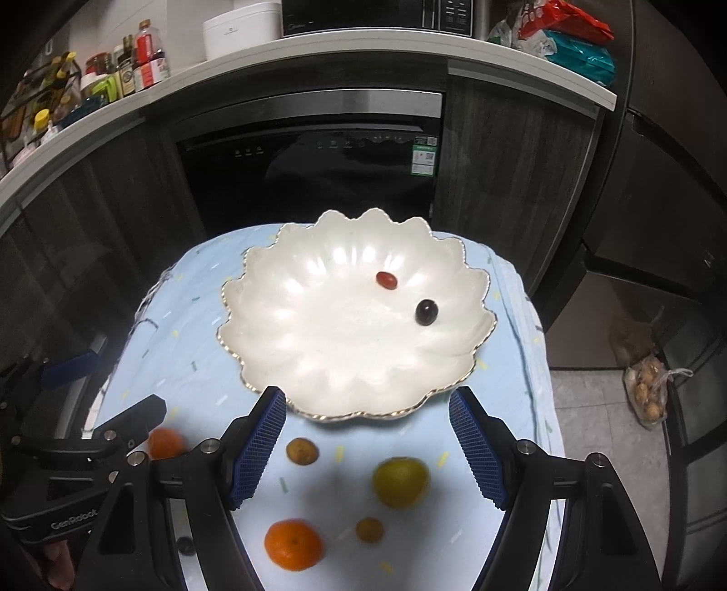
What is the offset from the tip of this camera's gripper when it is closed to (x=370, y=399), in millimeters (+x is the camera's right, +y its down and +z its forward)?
(1, 43, 117)

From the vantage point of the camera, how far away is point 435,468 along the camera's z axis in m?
0.220

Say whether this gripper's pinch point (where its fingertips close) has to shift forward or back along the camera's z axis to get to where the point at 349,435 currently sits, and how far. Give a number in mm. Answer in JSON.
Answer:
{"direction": "forward", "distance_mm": 115}

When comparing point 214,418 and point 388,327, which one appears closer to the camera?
point 214,418

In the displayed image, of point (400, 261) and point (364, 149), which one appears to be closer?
point (400, 261)

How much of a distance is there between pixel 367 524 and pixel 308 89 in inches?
24.14

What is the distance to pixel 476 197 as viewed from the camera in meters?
0.517

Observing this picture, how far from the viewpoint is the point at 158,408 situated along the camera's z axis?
12.0cm

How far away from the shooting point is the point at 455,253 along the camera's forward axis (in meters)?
0.319

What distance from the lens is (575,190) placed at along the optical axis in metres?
0.443

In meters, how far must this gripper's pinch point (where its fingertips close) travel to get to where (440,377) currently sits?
0.132

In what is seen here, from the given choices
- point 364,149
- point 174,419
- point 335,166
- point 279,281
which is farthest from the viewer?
point 335,166

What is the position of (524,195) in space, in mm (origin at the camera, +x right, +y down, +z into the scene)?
(326, -243, 488)

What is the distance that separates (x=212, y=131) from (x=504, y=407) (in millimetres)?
698

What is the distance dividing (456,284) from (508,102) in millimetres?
370

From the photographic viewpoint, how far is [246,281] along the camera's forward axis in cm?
30.1

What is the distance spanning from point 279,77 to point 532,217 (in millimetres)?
591

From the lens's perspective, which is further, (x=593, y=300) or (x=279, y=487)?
(x=593, y=300)

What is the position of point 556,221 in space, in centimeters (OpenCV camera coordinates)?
(43.0, -20.7, 51.3)

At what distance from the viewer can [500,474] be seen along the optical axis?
0.214ft

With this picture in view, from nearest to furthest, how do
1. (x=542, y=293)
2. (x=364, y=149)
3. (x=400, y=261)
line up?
(x=400, y=261) < (x=364, y=149) < (x=542, y=293)

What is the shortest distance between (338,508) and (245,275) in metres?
0.263

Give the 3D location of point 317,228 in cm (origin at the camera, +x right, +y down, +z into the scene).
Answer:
(-6.8, -11.1, 36.2)

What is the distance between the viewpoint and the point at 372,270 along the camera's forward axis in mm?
372

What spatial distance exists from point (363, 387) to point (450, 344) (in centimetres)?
9.9

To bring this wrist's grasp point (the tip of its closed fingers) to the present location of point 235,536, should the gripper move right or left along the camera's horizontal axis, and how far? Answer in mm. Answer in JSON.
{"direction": "left", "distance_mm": 32}

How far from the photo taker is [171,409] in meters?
0.248
